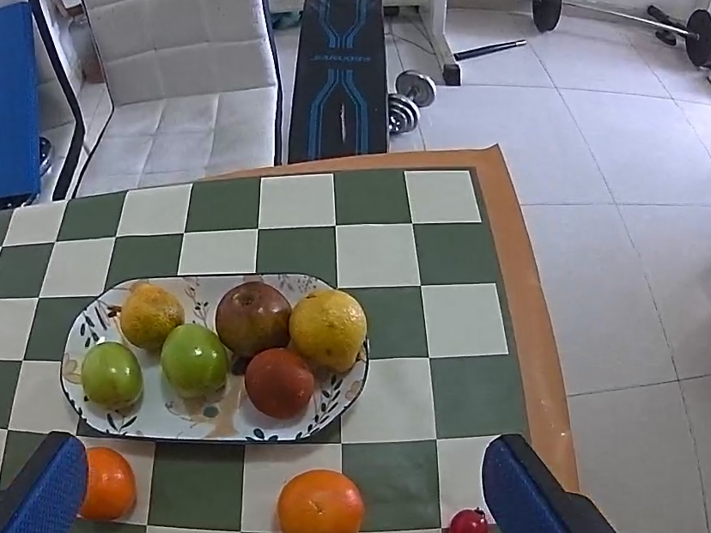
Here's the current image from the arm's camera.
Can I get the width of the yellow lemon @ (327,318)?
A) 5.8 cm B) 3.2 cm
A
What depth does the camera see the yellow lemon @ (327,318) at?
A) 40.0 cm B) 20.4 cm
A
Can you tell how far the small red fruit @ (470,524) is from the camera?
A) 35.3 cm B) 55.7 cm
A
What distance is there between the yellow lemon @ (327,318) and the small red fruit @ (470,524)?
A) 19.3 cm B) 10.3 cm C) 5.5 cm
A
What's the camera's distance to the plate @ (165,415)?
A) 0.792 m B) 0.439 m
B
